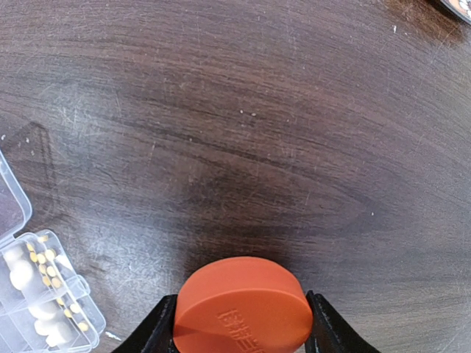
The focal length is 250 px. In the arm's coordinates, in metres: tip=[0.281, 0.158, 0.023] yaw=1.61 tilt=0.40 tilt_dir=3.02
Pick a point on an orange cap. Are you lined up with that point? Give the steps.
Orange cap: at (241, 304)
Where the gripper would land: (243, 308)
Error right in the image ~ -0.002 m
Error up in the image ~ 0.014 m
Image right, in the arm's axes = (cos(yaw), sin(yaw)) = (cos(1.61), sin(1.61)) = (-0.039, 0.999)
Image up, in the arm's axes = (-sin(yaw), cos(yaw)) = (-0.999, -0.039)
Move = error right * image right + error up * image up = -0.002 * (-0.039, 0.999) + 0.014 * (-0.999, -0.039) = (-0.014, -0.003) m
Target = tip + move = (0.281, 0.158) + (-0.014, -0.003) = (0.267, 0.155) m
Distance to move = sqrt((-0.014)**2 + (-0.003)**2) = 0.014 m
Lined up (within 0.02 m)? 0.014 < 0.02, so yes
